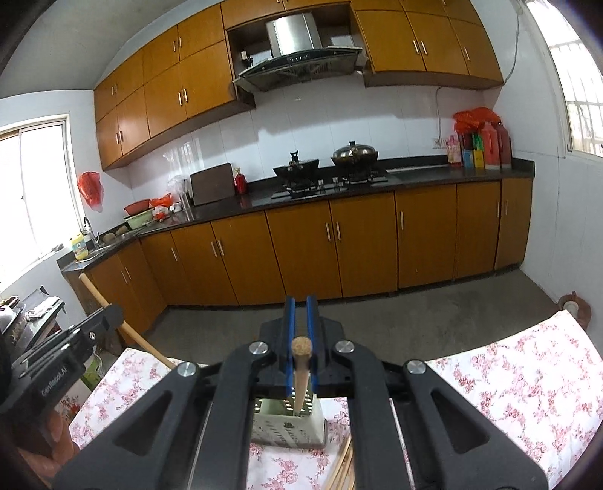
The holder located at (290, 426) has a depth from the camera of 8.0in.
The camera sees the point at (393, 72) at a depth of 42.4in.
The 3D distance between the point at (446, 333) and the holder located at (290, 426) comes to 47.5in.
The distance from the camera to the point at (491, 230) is 45.5in.
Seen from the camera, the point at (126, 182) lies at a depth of 76.0in.
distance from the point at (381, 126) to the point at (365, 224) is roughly 33.9in
